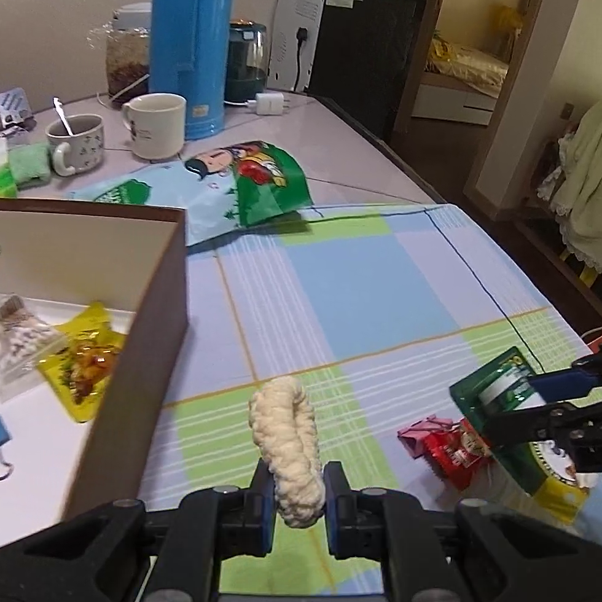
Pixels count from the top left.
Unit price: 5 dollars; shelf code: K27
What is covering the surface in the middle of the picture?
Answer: A checked tablecloth
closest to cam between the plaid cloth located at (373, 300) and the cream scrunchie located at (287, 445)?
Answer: the cream scrunchie
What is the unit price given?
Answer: The unit price is 5 dollars.
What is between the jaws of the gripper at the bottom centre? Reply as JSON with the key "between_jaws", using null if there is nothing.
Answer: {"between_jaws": "cream braided soft loop"}
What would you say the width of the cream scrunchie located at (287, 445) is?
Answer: 1.9 centimetres
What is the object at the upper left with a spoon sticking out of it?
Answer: A patterned mug
